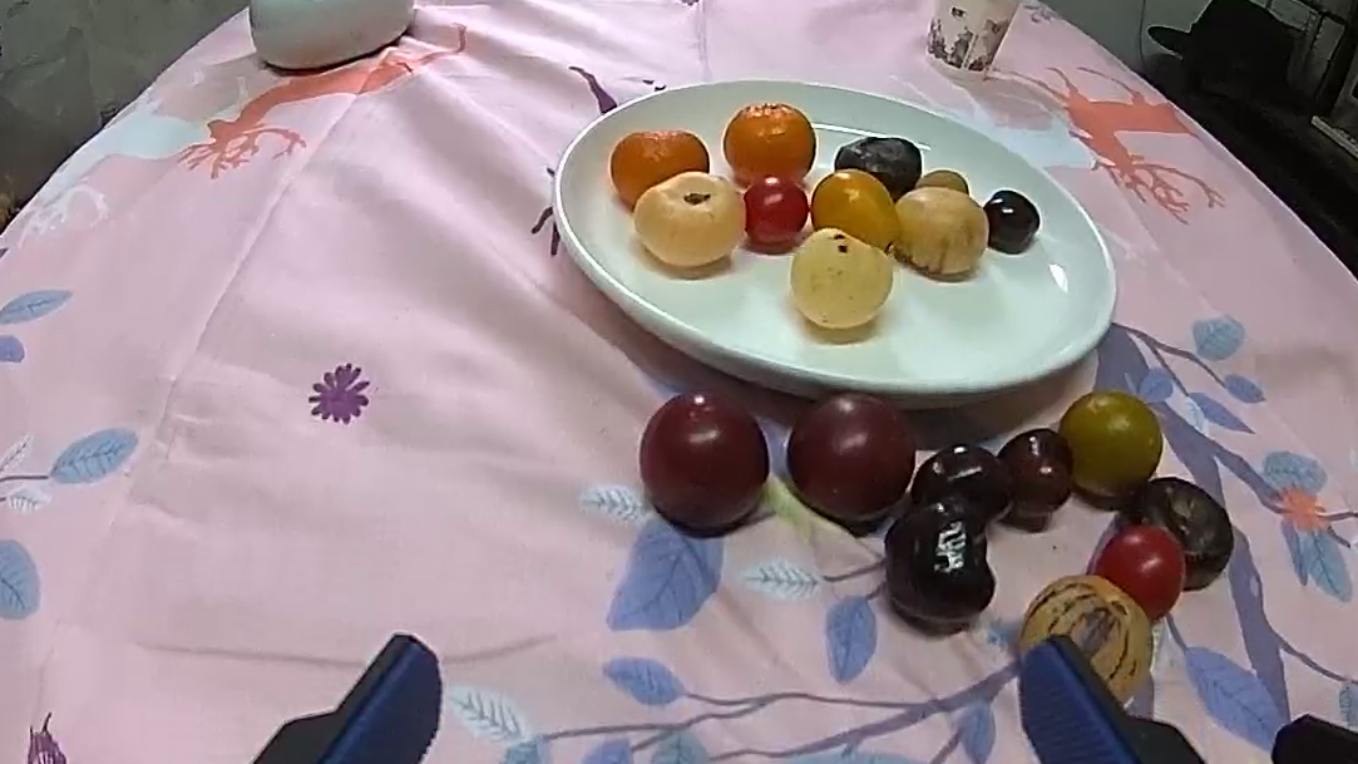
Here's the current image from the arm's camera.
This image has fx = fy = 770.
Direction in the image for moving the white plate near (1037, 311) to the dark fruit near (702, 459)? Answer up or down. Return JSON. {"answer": "down"}
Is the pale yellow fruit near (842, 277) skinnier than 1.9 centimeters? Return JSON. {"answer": false}
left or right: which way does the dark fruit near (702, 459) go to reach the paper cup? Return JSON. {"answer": "right"}
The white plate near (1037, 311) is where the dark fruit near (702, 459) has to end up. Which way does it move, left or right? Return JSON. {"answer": "right"}
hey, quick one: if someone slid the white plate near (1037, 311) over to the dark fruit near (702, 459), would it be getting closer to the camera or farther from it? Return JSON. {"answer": "closer"}
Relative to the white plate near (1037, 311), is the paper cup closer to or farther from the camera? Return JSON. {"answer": "farther"}
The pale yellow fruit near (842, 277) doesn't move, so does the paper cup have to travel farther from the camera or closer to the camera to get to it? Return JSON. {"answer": "closer"}
